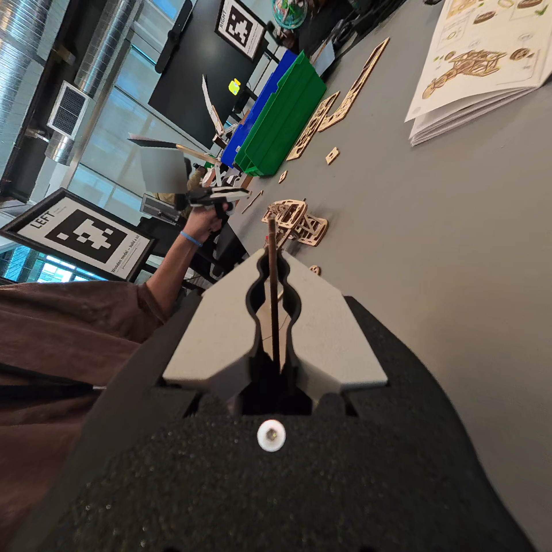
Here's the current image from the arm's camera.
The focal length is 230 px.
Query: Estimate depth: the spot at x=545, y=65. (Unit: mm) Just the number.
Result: 164
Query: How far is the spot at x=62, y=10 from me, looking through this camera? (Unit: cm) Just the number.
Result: 238.4
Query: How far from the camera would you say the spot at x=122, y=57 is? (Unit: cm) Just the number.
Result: 397.4
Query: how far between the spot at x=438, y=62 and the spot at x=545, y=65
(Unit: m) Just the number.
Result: 0.084
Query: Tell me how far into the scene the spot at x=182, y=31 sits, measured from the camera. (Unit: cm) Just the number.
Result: 297.0
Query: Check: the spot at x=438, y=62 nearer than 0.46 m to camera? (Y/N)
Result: Y
